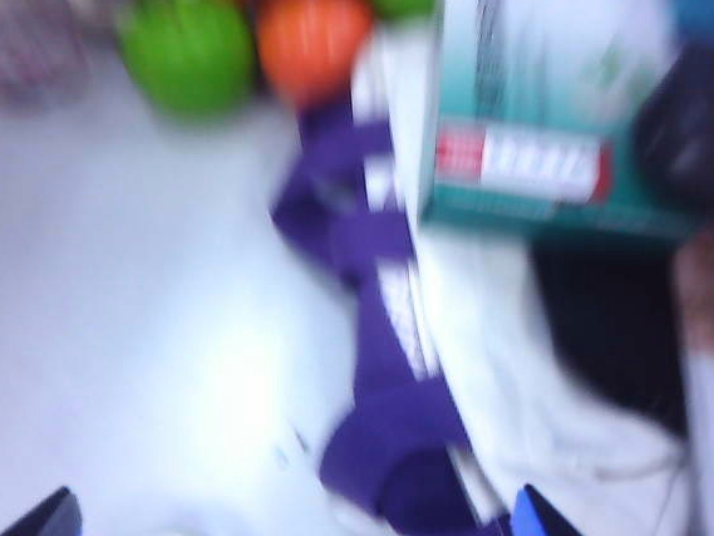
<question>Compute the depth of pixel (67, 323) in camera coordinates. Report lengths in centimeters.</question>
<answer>about 28.7 centimeters</answer>
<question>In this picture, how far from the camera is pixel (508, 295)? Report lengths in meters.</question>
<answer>about 0.256 meters</answer>
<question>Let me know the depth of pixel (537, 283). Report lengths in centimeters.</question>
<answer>about 26.0 centimeters</answer>
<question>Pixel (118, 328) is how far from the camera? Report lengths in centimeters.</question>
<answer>about 28.7 centimeters</answer>
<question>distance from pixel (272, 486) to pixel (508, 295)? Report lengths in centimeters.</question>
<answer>about 13.3 centimeters</answer>
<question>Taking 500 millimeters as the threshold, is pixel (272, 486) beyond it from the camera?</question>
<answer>no</answer>
